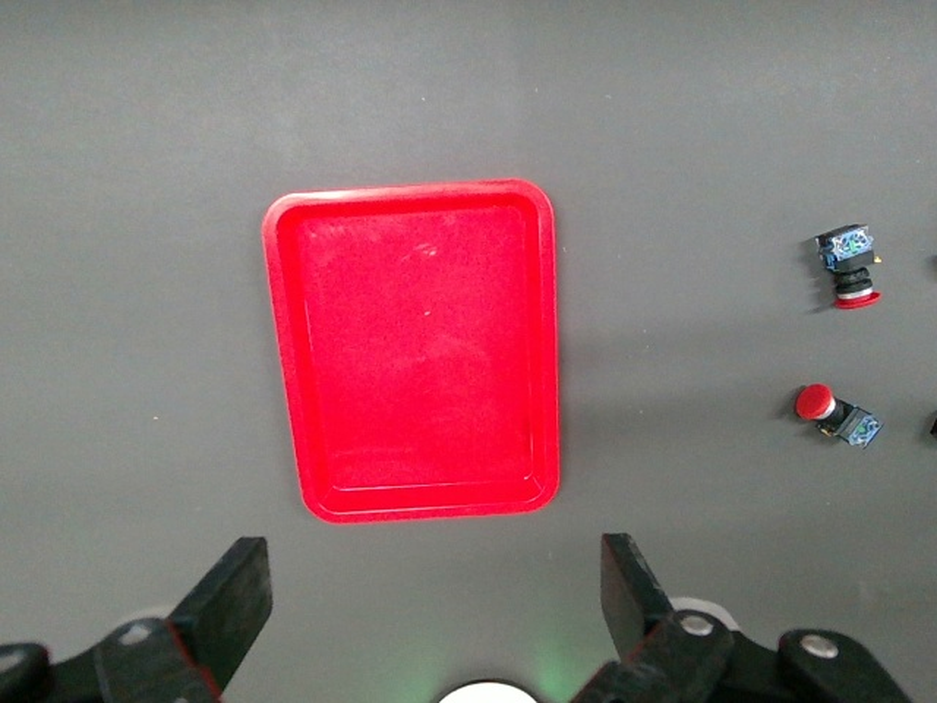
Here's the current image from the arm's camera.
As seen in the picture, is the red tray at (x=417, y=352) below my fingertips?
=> No.
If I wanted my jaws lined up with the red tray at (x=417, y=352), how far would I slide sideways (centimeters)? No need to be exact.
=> 5 cm to the left.
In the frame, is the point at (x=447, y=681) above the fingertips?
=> No.
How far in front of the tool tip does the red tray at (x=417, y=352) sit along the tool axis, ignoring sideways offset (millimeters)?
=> 412 mm.
